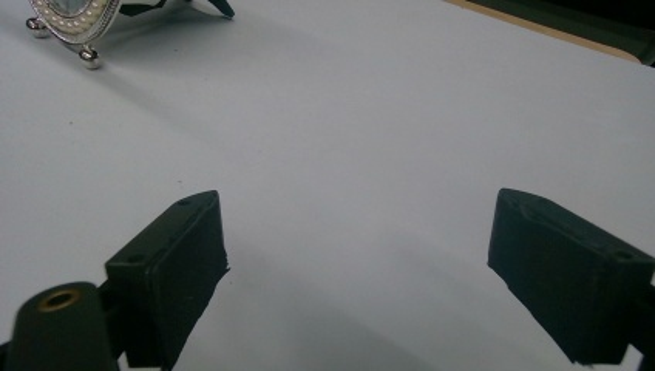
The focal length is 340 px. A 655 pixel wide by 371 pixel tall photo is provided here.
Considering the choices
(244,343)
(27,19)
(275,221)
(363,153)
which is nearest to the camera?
(244,343)

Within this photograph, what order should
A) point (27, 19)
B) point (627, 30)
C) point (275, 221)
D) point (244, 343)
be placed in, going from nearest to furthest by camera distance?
point (244, 343) → point (275, 221) → point (27, 19) → point (627, 30)

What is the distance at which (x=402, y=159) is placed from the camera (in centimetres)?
19.6

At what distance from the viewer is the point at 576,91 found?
0.29 m

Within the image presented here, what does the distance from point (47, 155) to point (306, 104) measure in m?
0.14

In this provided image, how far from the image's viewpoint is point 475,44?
0.32 m

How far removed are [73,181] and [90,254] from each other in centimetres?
4.4

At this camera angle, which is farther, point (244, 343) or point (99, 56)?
point (99, 56)

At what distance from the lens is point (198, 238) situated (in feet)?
0.26

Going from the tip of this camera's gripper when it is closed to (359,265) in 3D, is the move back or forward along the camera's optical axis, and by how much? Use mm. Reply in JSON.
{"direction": "forward", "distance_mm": 33}

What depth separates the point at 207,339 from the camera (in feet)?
0.38

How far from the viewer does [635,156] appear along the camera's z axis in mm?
237

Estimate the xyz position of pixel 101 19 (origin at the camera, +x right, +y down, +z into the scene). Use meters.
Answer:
(-0.131, -0.096, 0.193)

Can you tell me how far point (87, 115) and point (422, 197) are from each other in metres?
0.19

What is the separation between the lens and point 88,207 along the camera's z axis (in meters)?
0.14

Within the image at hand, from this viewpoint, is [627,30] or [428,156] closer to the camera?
[428,156]

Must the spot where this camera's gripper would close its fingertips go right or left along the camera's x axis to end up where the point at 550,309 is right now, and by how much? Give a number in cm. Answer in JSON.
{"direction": "right", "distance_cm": 4.1}

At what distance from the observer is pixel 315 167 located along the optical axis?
7.13 inches

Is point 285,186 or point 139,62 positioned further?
point 139,62

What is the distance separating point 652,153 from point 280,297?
285 mm

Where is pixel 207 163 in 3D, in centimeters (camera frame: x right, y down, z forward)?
(-6.1, -1.1, 17.2)

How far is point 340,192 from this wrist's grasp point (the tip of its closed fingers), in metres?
0.06

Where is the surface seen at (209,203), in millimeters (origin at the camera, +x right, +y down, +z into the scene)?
(-30, 5, 86)

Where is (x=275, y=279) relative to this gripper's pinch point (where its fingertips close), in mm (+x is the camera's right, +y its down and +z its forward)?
(-29, 31, 23)

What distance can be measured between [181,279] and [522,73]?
329 millimetres

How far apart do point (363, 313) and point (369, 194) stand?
0.207 feet

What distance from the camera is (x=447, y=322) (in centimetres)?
13.4
